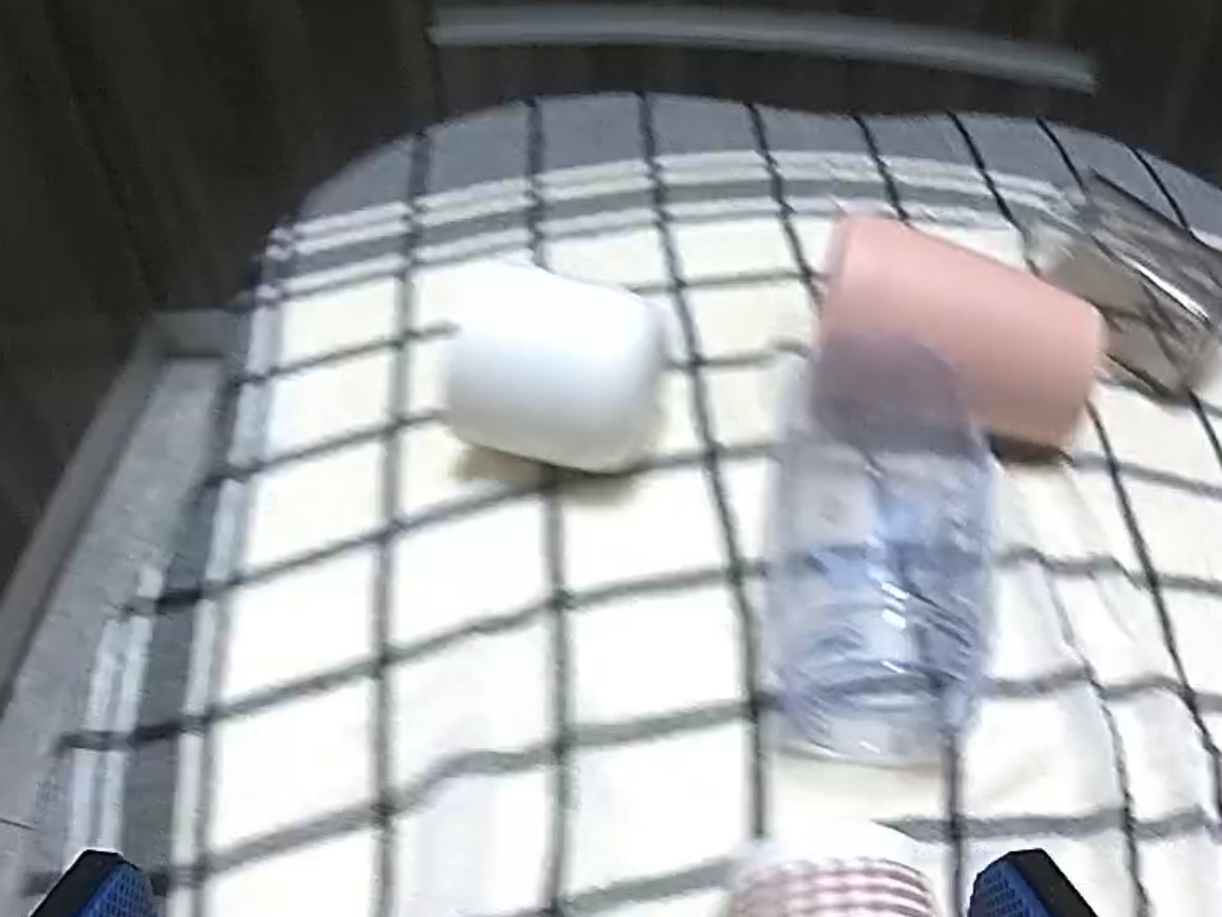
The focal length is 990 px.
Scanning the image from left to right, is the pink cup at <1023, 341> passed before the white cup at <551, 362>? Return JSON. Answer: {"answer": "no"}
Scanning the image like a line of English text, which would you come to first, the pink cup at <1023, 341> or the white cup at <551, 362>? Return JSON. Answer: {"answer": "the white cup"}
